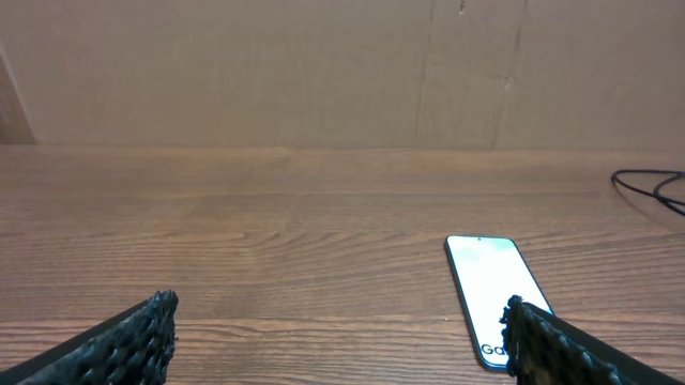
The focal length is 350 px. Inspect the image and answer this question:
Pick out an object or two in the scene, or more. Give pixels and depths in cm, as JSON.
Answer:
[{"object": "brown cardboard wall", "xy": [322, 64], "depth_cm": 55.1}]

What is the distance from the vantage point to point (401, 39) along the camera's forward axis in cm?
53.8

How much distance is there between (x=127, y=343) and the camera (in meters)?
0.078

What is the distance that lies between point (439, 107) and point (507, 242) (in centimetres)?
29.3

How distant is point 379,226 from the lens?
0.418m

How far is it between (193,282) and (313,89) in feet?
1.186

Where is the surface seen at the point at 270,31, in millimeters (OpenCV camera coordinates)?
(-110, -245, 523)

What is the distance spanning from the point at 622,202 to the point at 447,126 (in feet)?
0.904

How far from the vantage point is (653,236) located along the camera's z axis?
40.8 centimetres

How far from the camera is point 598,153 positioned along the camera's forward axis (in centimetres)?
61.8

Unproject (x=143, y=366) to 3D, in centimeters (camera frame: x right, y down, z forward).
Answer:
(-4.9, 4.3, 8.5)

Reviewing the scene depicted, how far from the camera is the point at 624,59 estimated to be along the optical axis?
1.862 feet

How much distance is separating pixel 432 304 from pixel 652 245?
28.6cm

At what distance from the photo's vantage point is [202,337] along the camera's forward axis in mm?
282

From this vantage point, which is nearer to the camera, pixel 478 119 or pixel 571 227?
pixel 571 227

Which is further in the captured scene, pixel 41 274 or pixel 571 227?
pixel 571 227

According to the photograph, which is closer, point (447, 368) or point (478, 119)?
point (447, 368)

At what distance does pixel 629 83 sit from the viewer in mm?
588
